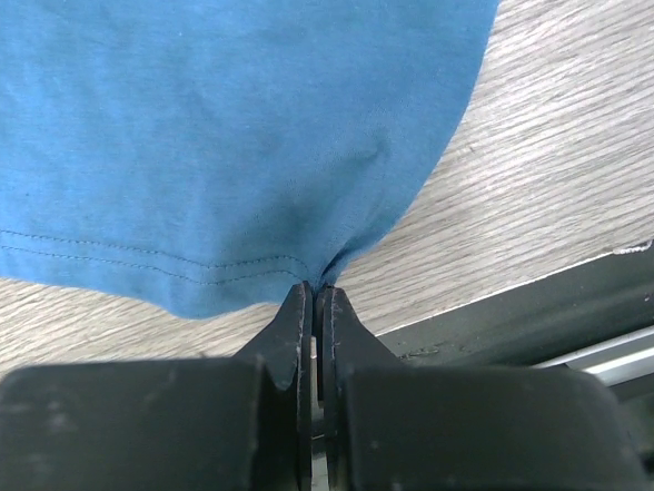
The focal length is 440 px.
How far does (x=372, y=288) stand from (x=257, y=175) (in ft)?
0.192

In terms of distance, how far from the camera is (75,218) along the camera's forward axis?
0.158 metres

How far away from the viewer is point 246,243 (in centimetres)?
15.7

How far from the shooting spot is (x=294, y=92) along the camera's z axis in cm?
14.3

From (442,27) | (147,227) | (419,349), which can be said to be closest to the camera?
(442,27)

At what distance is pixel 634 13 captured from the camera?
136 millimetres

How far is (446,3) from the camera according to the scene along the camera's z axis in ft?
0.436

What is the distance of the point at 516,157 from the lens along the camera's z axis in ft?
0.487

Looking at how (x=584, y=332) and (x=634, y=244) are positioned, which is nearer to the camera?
(x=634, y=244)

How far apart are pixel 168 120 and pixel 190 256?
4.8 centimetres

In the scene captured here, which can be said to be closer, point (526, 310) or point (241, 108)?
point (241, 108)

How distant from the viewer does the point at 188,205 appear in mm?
156

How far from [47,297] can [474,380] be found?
0.595 ft

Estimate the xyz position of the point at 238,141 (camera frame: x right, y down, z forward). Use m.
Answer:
(-0.030, -0.035, 0.149)

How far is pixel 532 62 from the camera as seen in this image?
14.1 centimetres

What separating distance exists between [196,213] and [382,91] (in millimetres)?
76

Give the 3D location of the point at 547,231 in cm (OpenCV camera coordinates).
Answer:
(7.9, -0.5, 15.4)

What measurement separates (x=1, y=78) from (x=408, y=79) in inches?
5.41

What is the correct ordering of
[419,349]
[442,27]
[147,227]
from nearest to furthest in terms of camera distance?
1. [442,27]
2. [147,227]
3. [419,349]

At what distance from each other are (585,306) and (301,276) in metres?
0.120

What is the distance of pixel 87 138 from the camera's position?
5.99 inches

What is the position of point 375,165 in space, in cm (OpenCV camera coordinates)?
(1.6, -2.7, 14.7)

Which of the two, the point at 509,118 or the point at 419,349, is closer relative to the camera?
the point at 509,118
